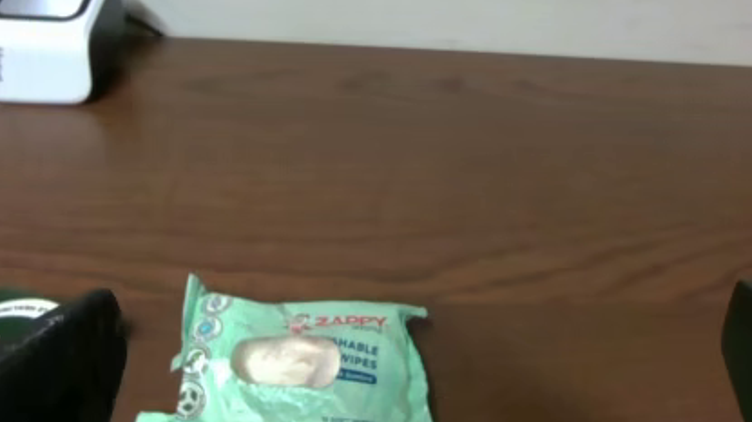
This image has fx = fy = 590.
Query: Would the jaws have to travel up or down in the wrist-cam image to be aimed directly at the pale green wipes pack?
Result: down
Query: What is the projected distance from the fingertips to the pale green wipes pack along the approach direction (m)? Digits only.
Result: 0.097
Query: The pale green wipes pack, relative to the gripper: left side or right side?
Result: left
